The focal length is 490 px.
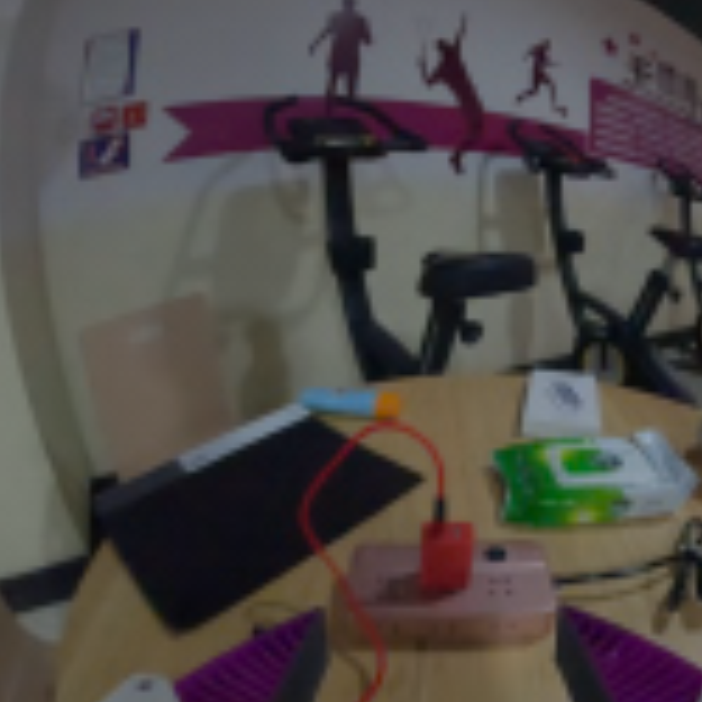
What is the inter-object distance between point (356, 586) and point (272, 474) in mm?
223

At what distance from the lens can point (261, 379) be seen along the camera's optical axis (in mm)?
2046

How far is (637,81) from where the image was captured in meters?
2.429

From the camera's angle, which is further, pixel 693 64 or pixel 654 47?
pixel 693 64

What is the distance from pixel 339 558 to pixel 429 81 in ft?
6.875

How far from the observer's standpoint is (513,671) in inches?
11.03

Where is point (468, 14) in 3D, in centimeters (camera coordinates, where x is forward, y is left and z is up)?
(188.6, -45.0, 165.2)

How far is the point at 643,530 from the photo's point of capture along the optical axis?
40.2 cm

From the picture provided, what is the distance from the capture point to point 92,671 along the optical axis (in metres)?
0.292

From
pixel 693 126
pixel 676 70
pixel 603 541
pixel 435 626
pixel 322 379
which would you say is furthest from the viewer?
pixel 693 126

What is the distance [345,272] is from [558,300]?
1.615 meters

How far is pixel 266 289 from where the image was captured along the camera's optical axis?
1.948 metres

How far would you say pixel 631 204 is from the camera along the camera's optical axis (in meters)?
2.699

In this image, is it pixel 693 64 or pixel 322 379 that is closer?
pixel 322 379

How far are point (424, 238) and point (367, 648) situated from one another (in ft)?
6.651

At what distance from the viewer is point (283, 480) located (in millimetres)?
531

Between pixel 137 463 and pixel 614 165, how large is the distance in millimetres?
2902

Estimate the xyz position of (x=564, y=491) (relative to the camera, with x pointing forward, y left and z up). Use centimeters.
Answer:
(43.0, -20.5, -13.3)

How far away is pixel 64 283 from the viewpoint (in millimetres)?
1575

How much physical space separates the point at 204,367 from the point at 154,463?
0.972 feet

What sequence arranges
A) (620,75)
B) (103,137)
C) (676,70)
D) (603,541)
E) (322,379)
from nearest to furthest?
(603,541) < (103,137) < (322,379) < (620,75) < (676,70)

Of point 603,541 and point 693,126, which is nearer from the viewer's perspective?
point 603,541

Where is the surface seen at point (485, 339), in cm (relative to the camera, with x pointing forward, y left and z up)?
(250.5, -69.7, 6.9)
